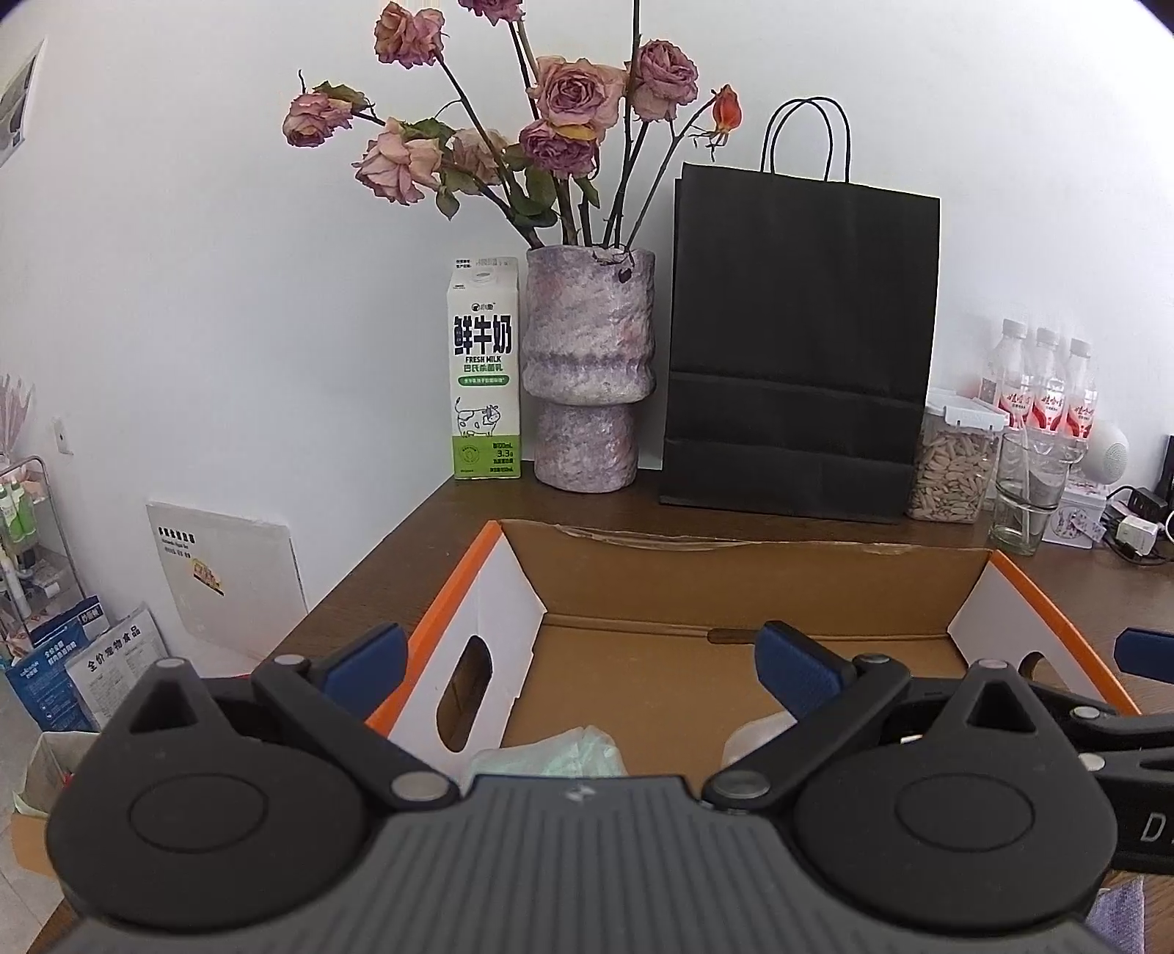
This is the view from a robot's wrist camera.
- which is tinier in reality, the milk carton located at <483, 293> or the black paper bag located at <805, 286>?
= milk carton
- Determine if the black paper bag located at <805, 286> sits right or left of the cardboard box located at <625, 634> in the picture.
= right
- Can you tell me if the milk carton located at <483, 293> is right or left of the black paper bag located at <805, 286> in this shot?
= left
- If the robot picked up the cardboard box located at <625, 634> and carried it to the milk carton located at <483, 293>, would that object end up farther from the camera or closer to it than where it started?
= farther
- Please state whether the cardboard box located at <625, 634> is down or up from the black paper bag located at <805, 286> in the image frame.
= down
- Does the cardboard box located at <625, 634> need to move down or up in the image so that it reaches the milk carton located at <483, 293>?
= up
